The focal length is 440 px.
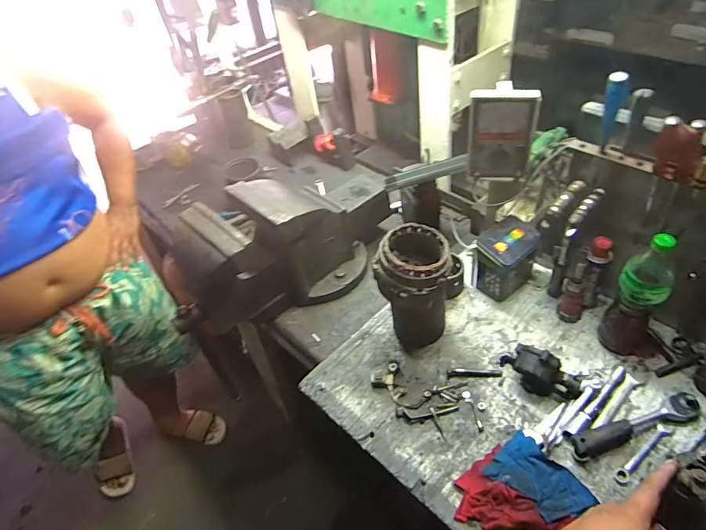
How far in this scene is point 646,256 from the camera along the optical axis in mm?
706

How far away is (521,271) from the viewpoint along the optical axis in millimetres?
982

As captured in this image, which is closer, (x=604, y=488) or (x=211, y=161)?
(x=604, y=488)

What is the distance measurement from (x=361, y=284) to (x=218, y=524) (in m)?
1.142

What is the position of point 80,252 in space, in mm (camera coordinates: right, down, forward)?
(-666, -32, 1150)

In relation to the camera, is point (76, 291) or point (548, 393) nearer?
point (548, 393)

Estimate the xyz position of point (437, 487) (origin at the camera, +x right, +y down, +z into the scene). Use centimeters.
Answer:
(14.0, 36.3, 70.2)

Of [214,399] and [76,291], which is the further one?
[214,399]

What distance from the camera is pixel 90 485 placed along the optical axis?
1673 mm

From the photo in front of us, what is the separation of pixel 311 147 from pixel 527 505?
1233 mm

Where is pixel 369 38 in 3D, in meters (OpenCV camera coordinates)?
(0.060, -0.756, 1.460)

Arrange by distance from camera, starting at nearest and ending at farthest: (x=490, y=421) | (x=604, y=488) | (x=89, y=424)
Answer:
1. (x=604, y=488)
2. (x=490, y=421)
3. (x=89, y=424)

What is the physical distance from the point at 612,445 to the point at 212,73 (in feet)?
5.535

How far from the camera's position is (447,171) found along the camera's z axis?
0.934 m

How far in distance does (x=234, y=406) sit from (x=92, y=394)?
2.145ft

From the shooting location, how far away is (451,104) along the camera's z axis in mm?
1231

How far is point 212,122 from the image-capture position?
165.9cm

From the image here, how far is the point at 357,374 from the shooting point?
2.883 ft

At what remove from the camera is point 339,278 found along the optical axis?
1080 mm

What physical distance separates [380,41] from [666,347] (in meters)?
1.238

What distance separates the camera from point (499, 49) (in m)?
1.268

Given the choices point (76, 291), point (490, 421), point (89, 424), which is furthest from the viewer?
point (89, 424)

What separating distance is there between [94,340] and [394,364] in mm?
844
